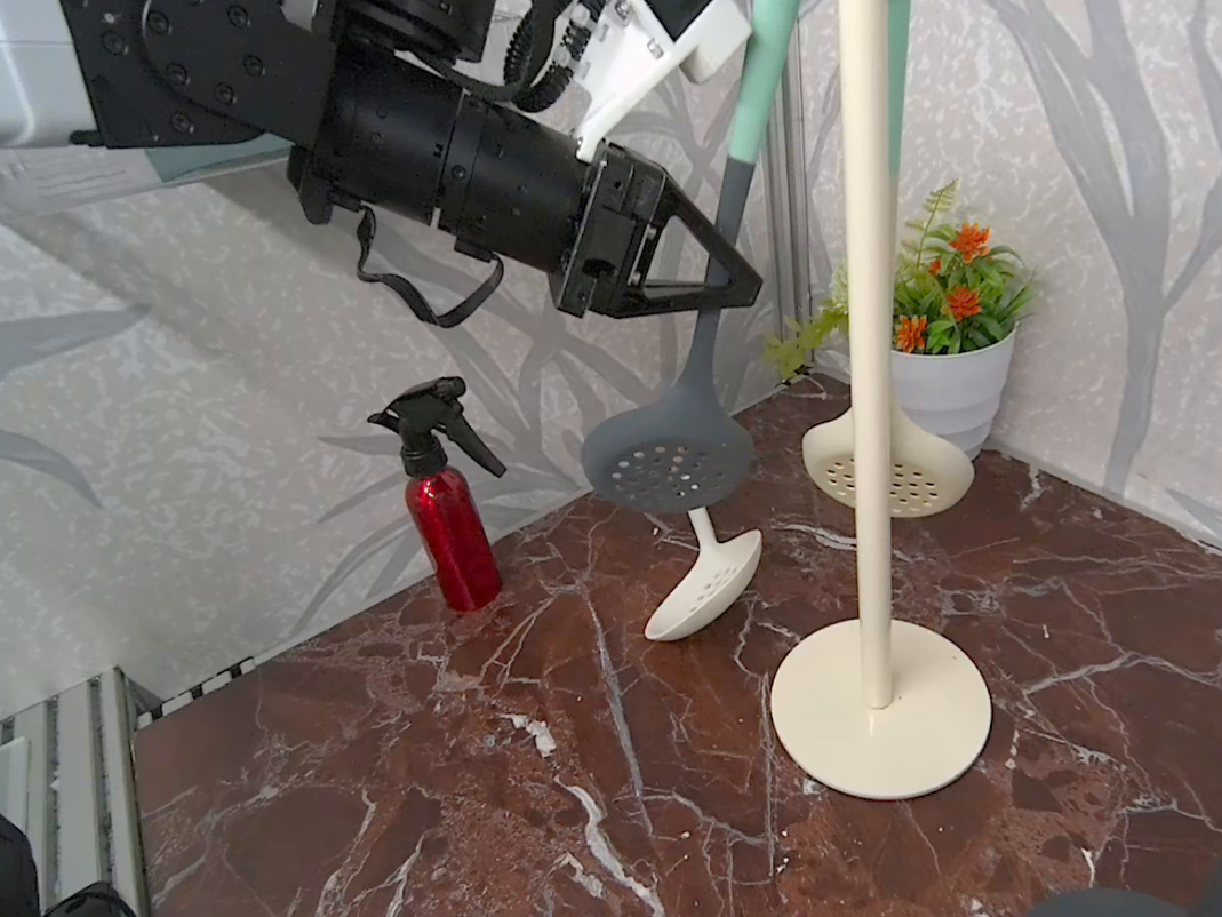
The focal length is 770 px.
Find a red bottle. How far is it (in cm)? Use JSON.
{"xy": [438, 500], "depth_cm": 57.9}
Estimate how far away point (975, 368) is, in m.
0.624
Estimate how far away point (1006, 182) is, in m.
0.639
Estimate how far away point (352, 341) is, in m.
0.645
